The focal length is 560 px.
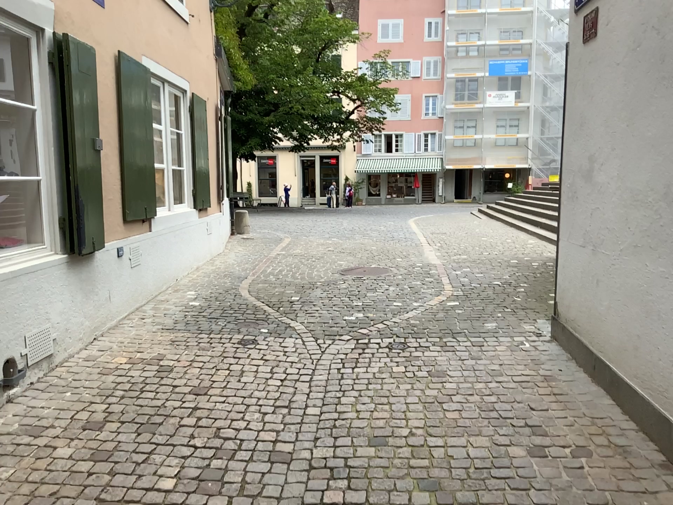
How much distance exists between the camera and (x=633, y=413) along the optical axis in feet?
9.66

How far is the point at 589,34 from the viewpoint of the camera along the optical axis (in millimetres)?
3645

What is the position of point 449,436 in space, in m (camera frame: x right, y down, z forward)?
(0.62, 0.96, 2.92)

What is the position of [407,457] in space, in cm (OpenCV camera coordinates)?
(37, 100, 273)

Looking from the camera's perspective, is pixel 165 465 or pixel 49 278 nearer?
pixel 165 465

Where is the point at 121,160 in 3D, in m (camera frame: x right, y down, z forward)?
(-1.84, -0.81, 4.90)

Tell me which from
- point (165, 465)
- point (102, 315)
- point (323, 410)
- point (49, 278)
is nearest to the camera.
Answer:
point (165, 465)

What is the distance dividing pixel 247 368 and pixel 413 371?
1172 millimetres

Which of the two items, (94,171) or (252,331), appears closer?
(94,171)

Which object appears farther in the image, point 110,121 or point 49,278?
point 110,121

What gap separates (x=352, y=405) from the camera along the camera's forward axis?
11.1ft

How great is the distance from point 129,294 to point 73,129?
1584mm

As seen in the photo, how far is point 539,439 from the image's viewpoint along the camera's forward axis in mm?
2855

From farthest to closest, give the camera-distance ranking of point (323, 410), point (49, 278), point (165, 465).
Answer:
1. point (49, 278)
2. point (323, 410)
3. point (165, 465)

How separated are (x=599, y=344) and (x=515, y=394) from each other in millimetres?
618

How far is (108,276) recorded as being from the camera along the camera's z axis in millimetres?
4500

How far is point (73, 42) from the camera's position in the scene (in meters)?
3.88

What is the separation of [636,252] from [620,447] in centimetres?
100

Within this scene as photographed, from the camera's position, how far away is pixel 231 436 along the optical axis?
2.97 metres

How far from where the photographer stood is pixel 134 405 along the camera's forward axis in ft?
10.9

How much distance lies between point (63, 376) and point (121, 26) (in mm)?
3084

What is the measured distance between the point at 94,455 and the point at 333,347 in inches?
83.0

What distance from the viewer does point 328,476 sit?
2.60 m
